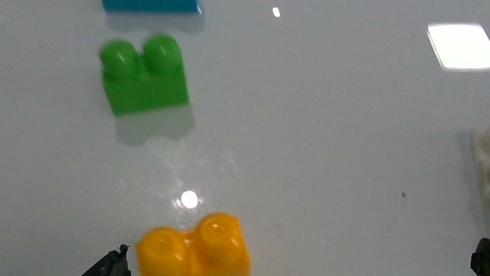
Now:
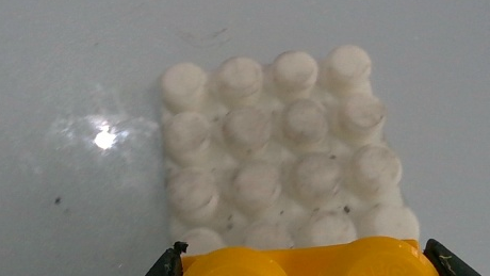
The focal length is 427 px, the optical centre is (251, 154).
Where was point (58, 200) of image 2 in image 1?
[402, 195]
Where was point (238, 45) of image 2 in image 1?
out of view
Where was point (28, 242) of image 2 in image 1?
[383, 217]
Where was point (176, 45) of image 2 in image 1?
[477, 110]
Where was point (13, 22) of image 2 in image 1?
[355, 70]
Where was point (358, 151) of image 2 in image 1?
out of view
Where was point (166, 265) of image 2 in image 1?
on the gripper
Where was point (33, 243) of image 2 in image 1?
[387, 219]
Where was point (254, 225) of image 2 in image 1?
out of view
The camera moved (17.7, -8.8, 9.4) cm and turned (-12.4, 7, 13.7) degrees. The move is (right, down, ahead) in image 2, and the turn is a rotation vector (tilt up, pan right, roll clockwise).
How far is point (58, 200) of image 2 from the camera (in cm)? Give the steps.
Match in image 1: (402, 195)
Lens distortion: small
Corrected for the turn = (402, 195) rotated by (12.4, -7, -13.7) degrees = (341, 73)
Shift in x = 341 − 58 = 283 px
Pixels from centre = 341 − 251 = 90 px
Depth = (focal length × move right − pixels from centre × move ahead) ÷ shift = (427 × 17.7 − 90 × 9.4) ÷ 283 = (7557.9 − 846) ÷ 283 = 6711.9 ÷ 283 = 23.7 cm
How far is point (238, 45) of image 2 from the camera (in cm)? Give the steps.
Match in image 1: out of view, so can't triangulate
Depth ≈ 27.8 cm
